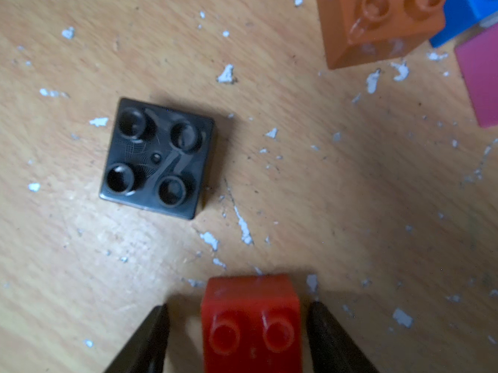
Which way would a fan aimed from the black square brick at pixel (157, 158) at the small red brick at pixel (250, 341) push the air, right or left as seen by the camera?
A. right
B. left
Answer: A.
If the black square brick at pixel (157, 158) were pulled directly toward the small red brick at pixel (250, 341), would it move to the left or right in the image?
A. left
B. right
Answer: B.
If a level laser beam moves upward across the image from its bottom, which of the black square brick at pixel (157, 158) or the small red brick at pixel (250, 341) does it cross first?
A. the black square brick
B. the small red brick
Answer: B.
